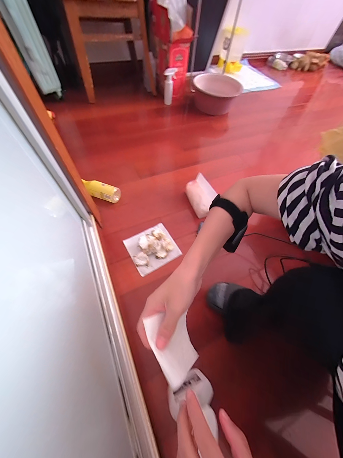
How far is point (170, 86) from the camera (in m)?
1.123
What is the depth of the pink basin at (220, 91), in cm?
116.0
